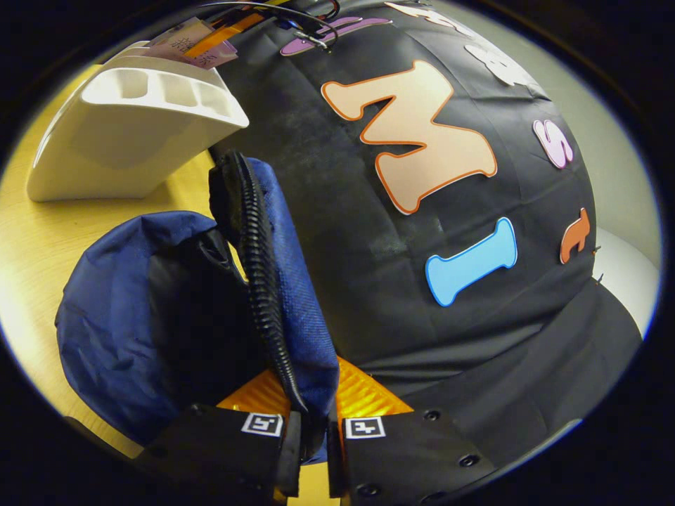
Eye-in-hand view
> Which is closest to the camera between point (300, 320) and point (467, 134)?
Point (300, 320), I think.
> How far is point (346, 124) from where the picture was taken? Round it.
Estimated at 40 cm.
> Kindly provide the distance between point (245, 178) and point (327, 147). Round it.
Looks like 40 cm.
> closer one? point (418, 225) / point (245, 178)
Point (245, 178) sits closer.
